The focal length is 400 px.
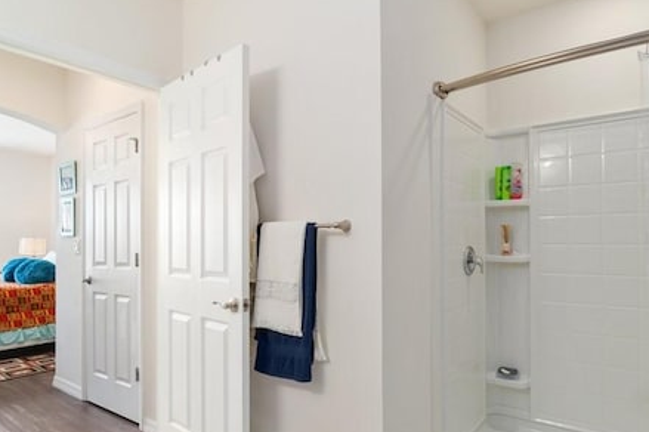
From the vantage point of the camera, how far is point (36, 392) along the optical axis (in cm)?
347

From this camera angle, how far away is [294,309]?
68.1 inches

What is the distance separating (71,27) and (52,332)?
380 centimetres

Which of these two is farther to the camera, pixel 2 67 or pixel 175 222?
pixel 2 67

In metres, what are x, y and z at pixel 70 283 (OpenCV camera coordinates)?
(-2.00, 0.55, 3.48)

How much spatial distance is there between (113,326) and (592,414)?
3127mm

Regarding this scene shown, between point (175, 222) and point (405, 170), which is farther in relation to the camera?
point (175, 222)

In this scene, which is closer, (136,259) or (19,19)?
(19,19)

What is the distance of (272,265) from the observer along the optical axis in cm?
183

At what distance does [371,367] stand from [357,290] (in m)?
0.31

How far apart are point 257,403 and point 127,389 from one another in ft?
4.38

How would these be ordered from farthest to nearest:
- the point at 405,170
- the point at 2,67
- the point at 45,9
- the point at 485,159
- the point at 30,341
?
1. the point at 30,341
2. the point at 2,67
3. the point at 485,159
4. the point at 45,9
5. the point at 405,170

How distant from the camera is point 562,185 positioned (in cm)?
220

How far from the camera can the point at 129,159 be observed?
288cm

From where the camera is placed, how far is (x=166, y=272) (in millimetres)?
2224

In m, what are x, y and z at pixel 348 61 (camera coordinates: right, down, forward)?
(0.11, -0.64, 1.71)

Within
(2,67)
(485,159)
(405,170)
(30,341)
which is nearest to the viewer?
(405,170)

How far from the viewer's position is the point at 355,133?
1673mm

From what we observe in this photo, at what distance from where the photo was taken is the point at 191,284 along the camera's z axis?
80.2 inches

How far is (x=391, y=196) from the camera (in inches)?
64.1

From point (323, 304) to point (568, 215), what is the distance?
1.54m

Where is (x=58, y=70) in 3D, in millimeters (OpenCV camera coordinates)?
(-2090, -1151, 3587)

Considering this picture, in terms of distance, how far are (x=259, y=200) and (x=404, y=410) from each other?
1.18 m
